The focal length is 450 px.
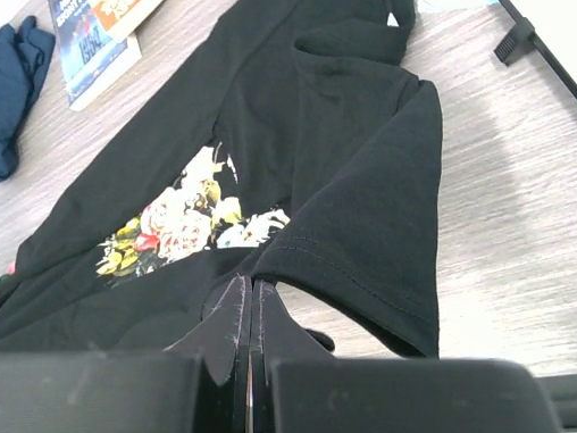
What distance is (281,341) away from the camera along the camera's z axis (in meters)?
0.089

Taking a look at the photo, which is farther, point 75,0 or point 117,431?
point 75,0

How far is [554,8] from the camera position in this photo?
318 millimetres

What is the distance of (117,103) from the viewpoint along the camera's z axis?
597 millimetres

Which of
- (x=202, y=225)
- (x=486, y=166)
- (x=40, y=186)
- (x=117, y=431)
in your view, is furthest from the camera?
(x=40, y=186)

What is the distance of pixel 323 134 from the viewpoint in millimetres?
409

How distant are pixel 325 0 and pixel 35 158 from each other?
1.738 feet

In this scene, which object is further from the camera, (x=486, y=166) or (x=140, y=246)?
(x=140, y=246)

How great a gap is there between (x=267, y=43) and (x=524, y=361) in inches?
14.54

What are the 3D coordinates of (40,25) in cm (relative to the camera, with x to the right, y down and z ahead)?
(-41.0, -31.5, 71.7)

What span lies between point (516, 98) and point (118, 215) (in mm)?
456

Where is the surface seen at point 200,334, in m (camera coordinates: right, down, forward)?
(-0.019, 0.025, 0.092)

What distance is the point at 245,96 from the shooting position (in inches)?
18.54

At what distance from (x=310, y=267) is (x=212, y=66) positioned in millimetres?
400

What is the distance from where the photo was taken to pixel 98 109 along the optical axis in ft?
2.027

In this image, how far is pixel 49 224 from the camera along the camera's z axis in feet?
2.004

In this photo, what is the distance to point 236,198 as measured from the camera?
0.473 metres
